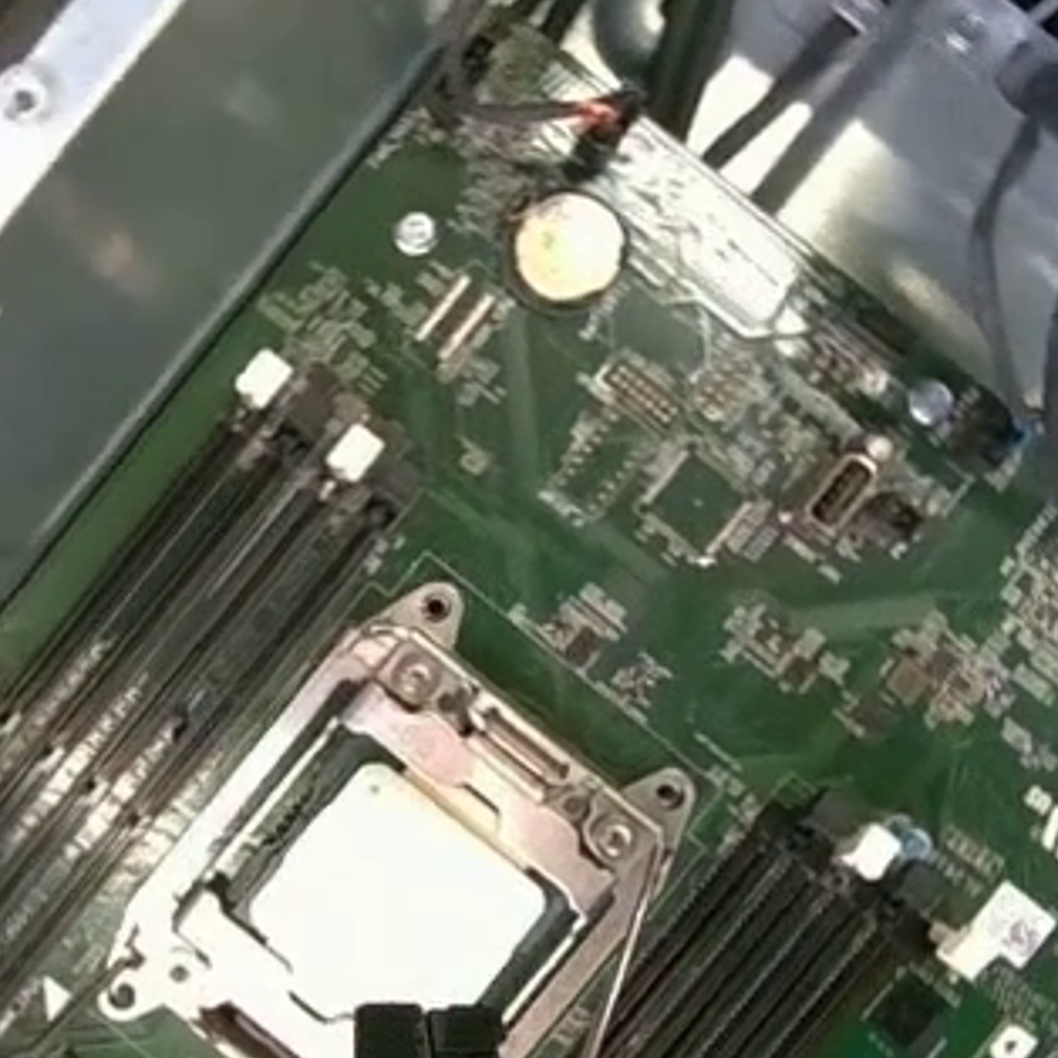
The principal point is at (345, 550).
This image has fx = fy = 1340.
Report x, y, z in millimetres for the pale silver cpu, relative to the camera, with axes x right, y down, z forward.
(8, 62, 242)
